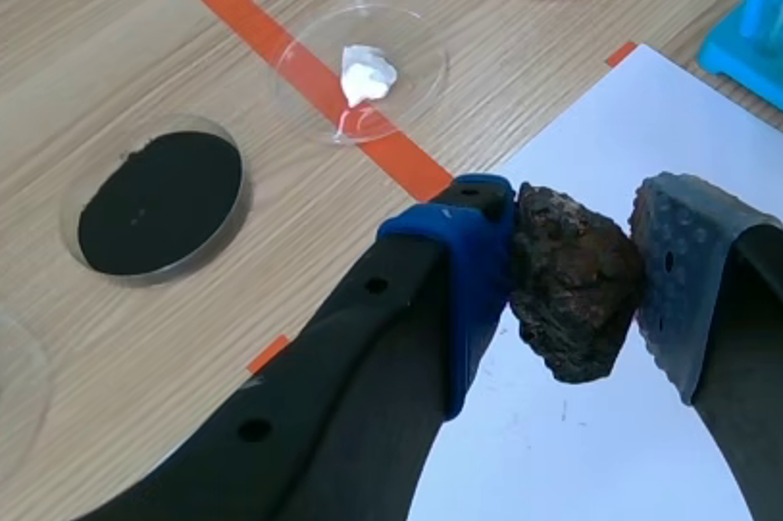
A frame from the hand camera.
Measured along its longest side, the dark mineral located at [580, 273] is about 0.035m.
